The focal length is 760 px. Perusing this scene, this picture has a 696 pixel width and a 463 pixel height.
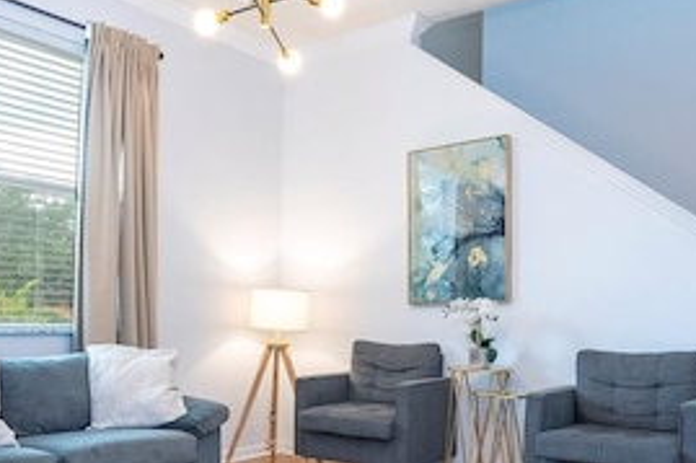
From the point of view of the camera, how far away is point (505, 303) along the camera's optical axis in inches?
189

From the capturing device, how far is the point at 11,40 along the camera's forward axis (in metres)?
4.10

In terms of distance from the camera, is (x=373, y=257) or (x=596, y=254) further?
(x=373, y=257)

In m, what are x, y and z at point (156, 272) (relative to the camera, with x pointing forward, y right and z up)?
(4.60, -1.19, -0.26)

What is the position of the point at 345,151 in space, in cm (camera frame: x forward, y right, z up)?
(562, -5, 55)

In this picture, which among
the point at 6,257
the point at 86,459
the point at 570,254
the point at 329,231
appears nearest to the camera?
the point at 86,459

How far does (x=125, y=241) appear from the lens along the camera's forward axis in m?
4.42

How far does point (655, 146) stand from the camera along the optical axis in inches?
202

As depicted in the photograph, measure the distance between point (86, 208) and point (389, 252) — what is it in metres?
2.09

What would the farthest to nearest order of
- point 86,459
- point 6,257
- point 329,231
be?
point 329,231 > point 6,257 > point 86,459

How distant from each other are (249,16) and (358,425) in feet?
9.56

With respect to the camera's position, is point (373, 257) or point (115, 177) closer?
point (115, 177)

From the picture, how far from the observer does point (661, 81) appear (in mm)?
5123

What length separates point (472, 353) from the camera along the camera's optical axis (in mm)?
4601

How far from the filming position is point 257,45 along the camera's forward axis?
5.69 metres

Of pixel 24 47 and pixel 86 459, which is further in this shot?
pixel 24 47

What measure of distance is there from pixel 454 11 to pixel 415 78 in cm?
51

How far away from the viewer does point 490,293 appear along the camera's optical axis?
483 cm

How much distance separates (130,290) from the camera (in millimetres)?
4393

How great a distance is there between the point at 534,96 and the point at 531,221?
111 cm

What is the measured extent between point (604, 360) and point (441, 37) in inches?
122

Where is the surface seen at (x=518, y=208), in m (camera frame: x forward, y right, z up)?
(4.84, 1.01, 0.11)

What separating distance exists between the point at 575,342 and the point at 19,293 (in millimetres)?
3156
